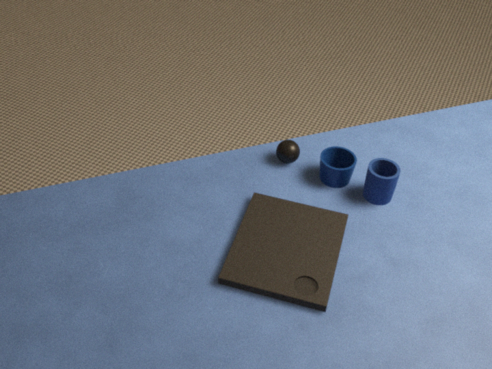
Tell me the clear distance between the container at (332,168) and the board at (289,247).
62 millimeters
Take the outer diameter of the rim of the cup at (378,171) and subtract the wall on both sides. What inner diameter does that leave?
39 millimeters
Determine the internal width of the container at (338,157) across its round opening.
51 millimeters
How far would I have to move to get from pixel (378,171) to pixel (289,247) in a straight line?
208 millimeters
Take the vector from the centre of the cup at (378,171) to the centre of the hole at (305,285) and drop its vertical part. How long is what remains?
232 millimeters
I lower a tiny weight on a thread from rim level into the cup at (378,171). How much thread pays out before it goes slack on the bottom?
51 millimeters
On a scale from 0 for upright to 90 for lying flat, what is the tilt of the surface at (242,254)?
90°
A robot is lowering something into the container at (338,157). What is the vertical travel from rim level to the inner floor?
38 millimeters
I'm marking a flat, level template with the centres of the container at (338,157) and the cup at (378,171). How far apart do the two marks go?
74 millimeters
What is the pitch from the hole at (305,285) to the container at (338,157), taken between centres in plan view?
240 millimeters
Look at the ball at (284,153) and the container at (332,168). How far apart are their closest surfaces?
38 millimeters
